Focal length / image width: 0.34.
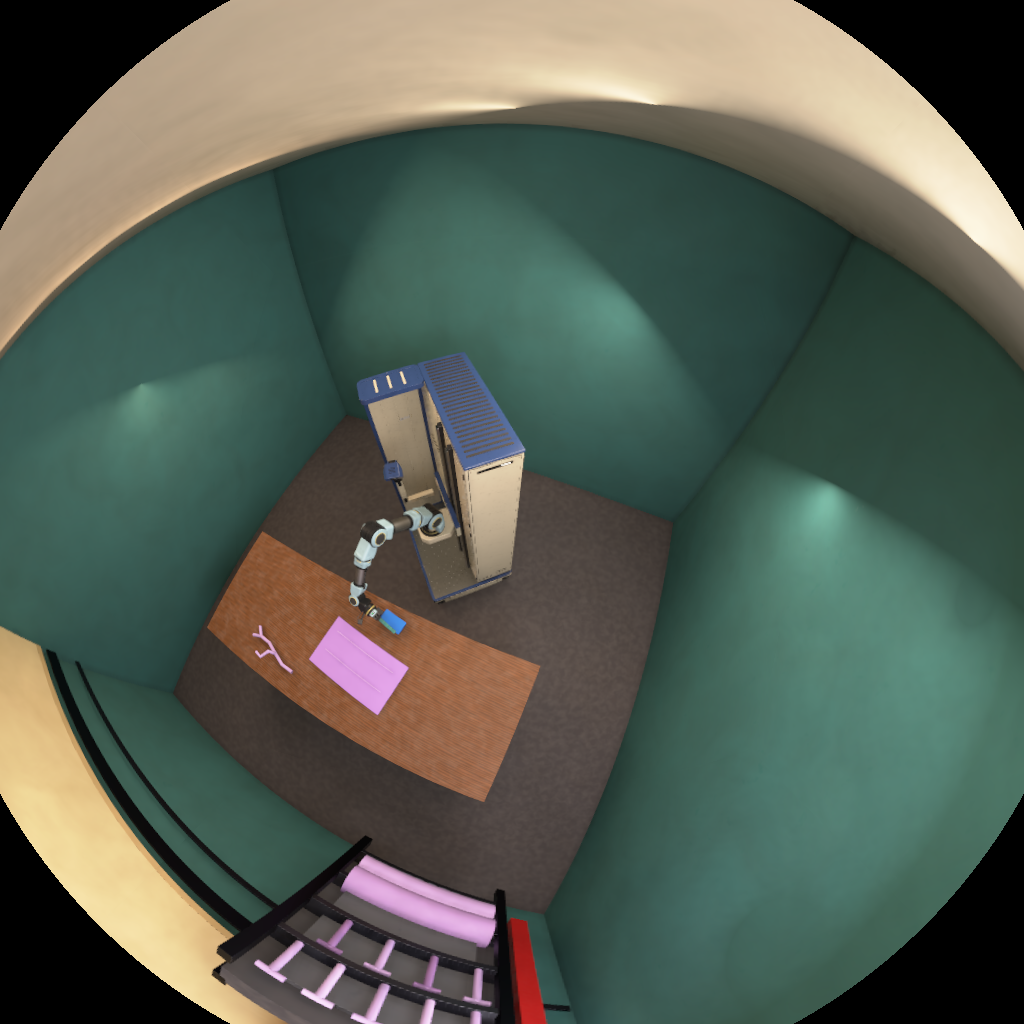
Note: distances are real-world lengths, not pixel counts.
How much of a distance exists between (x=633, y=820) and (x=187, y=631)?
11.668 ft

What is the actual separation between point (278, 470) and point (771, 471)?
372.7cm

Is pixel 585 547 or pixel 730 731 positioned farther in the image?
pixel 585 547

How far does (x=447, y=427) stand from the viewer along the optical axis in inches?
55.74

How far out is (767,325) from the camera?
131.5 cm

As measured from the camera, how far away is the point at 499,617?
2463 millimetres

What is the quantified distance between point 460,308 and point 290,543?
7.718 feet

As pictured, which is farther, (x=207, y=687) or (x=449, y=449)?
(x=207, y=687)

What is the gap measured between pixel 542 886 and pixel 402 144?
461.7 centimetres

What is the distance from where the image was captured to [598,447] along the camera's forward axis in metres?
2.587

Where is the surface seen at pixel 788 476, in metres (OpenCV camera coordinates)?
(1.270, -0.163, 1.266)

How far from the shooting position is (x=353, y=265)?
1.882 m

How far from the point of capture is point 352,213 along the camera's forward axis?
4.994 ft

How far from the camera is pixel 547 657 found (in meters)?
2.324

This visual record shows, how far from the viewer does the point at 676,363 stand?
1.768m

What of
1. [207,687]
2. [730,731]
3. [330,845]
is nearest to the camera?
[730,731]

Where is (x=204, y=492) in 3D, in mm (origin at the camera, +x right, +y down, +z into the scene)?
(-2375, -151, 1990)

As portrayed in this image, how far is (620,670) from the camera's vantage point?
2280 mm

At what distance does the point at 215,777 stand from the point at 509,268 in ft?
12.248

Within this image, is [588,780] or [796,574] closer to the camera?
[796,574]

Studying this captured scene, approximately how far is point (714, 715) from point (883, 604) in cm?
90.7

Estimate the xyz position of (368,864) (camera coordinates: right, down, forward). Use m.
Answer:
(-0.598, 1.469, 0.848)

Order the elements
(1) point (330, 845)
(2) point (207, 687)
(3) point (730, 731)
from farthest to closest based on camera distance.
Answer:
(2) point (207, 687) > (1) point (330, 845) > (3) point (730, 731)
